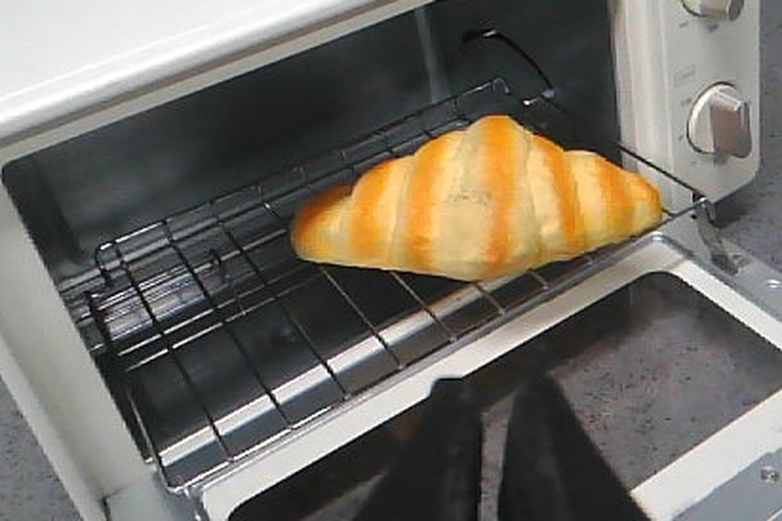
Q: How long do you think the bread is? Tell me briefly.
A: Roughly 5.5 inches.
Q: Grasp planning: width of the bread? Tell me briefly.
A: 2.6 inches, roughly.
